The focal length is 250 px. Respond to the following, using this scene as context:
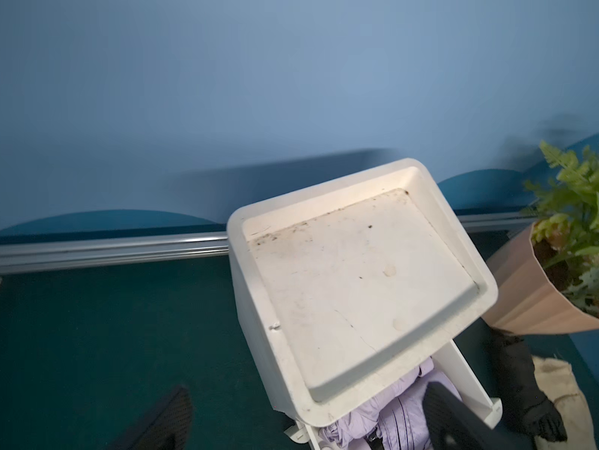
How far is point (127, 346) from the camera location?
414mm

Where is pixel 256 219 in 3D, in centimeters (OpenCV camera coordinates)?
(-4.3, -0.4, 26.0)

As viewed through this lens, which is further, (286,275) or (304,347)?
(286,275)

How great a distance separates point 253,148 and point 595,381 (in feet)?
2.729

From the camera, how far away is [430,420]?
0.264 ft

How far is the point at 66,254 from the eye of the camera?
397 mm

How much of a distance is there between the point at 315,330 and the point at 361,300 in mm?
59

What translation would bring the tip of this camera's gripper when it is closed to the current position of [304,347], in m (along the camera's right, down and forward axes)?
(0.002, 0.050, 0.133)

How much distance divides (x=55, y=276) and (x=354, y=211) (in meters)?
0.521

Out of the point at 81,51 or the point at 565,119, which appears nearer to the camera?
the point at 81,51

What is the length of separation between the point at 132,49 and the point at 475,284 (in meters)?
0.428

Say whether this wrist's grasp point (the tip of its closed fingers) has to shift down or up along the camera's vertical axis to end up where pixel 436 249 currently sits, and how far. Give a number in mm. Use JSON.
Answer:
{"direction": "up", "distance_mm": 25}

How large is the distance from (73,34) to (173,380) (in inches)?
16.57

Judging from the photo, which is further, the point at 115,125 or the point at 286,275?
the point at 115,125

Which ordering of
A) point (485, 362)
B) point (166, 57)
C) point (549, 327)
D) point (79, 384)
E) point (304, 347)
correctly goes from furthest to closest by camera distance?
1. point (485, 362)
2. point (549, 327)
3. point (79, 384)
4. point (166, 57)
5. point (304, 347)

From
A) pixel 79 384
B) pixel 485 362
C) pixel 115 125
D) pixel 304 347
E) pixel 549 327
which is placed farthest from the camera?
pixel 485 362

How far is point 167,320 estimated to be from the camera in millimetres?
443

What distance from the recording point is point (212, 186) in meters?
0.413

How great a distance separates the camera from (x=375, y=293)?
0.869ft

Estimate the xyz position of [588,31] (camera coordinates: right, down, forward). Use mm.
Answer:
(349, -219, 302)

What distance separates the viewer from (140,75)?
262 mm

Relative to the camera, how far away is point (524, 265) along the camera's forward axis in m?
0.421

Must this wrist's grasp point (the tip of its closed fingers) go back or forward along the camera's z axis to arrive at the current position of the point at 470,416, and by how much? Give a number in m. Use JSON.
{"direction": "back", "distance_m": 0.025}

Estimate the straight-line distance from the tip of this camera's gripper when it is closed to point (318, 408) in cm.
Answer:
13.7

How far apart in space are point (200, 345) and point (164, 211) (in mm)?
224

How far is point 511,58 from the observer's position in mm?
317

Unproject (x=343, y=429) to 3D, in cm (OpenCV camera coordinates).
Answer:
(5.2, 22.5, 28.2)
